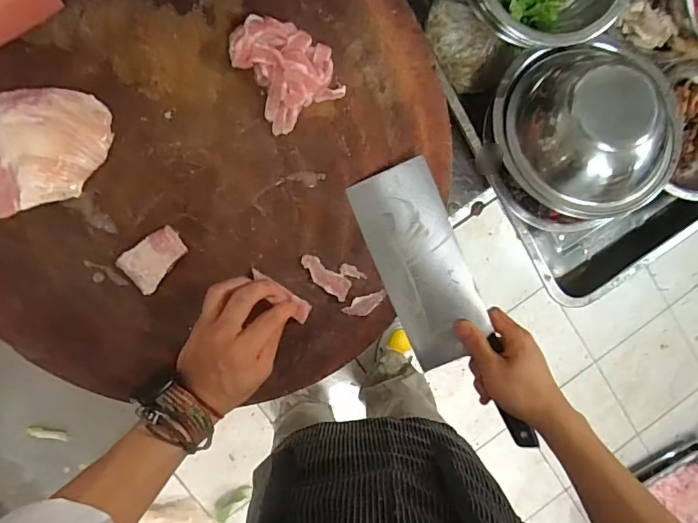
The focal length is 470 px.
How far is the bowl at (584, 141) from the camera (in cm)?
46.0
